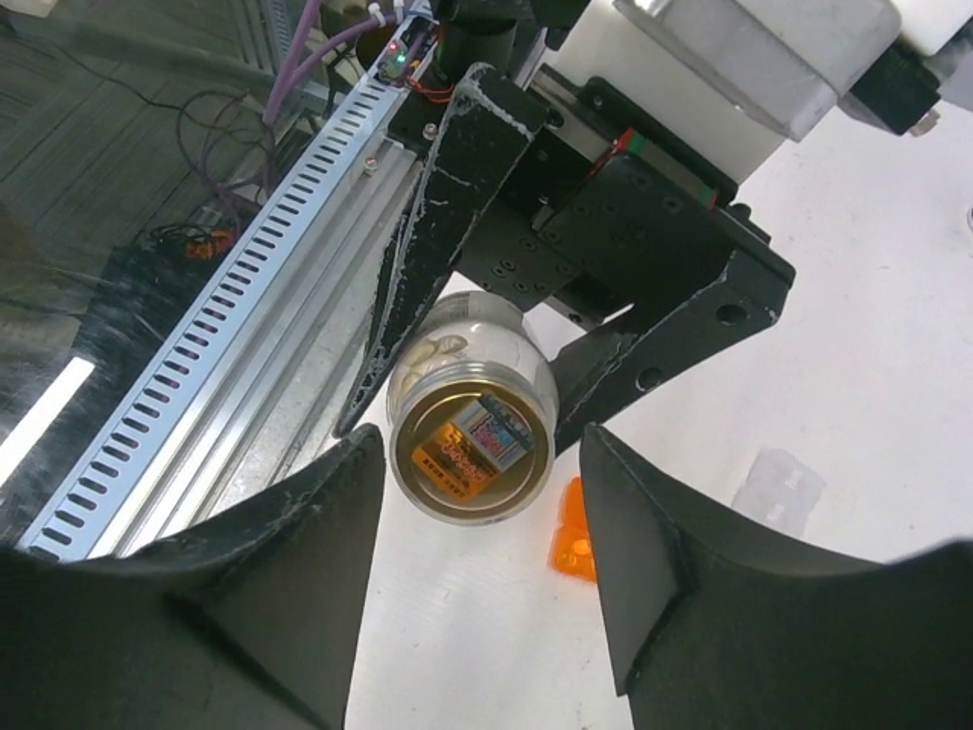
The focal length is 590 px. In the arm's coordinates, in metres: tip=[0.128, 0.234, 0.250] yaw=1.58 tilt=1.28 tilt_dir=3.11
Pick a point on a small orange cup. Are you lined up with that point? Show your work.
Small orange cup: pixel (567, 528)
Spot straight below the gripper: (483, 439)
Gap right in the image ≈ 0.079 m
Gap up in the image ≈ 0.008 m (measured in the arm's xy plane; from this camera angle, the point appears below the landing spot)
Image right, in the arm's axes = (cos(yaw), sin(yaw)) = (cos(1.58), sin(1.58)) = (-0.009, 1.000)
Image up, in the arm's axes = (-sin(yaw), cos(yaw)) = (-1.000, -0.009)
Move = gap right × image right + gap up × image up = 0.079 × (-0.009, 1.000) + 0.008 × (-1.000, -0.009) = (-0.009, 0.079) m
New position = tip + move = (0.128, 0.234) + (-0.009, 0.079) = (0.119, 0.313) m
Distance to move = √((-0.009)² + 0.079²) = 0.080 m
Lined up (within 0.02 m)? 0.080 ≥ 0.02, so no
